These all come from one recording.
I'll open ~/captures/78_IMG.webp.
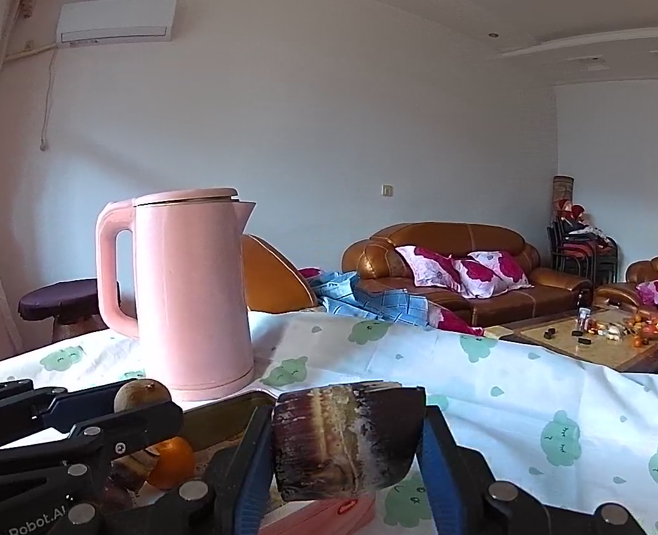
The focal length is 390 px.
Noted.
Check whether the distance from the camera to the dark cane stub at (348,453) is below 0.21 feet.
no
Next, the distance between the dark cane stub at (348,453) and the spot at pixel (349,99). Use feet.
9.9
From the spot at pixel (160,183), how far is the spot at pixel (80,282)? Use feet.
2.6
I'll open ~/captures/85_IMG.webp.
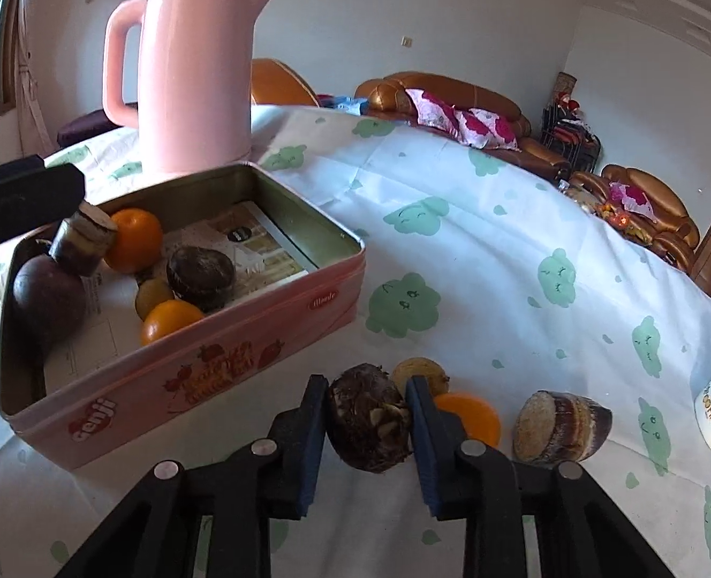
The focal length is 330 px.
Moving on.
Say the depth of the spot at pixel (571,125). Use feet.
9.3
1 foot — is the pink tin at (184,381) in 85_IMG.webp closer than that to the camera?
yes
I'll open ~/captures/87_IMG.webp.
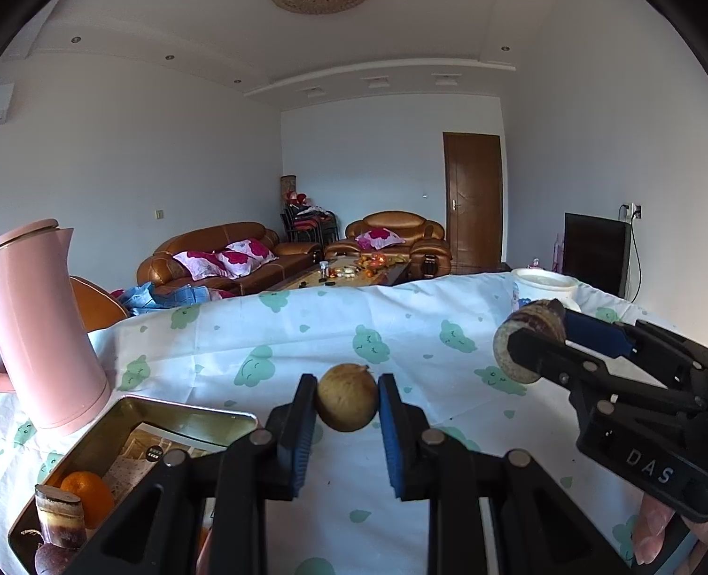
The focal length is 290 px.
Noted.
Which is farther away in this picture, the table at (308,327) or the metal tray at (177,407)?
table
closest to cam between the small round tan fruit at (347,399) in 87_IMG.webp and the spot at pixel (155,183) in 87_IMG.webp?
small round tan fruit at (347,399) in 87_IMG.webp
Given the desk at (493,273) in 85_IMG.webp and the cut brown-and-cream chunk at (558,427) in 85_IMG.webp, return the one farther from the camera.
desk
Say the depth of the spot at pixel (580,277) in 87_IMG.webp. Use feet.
4.7
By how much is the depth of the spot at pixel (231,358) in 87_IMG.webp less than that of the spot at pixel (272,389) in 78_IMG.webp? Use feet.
0.3
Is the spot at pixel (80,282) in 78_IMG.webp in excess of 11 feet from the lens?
no
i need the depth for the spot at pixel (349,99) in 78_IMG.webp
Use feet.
9.2
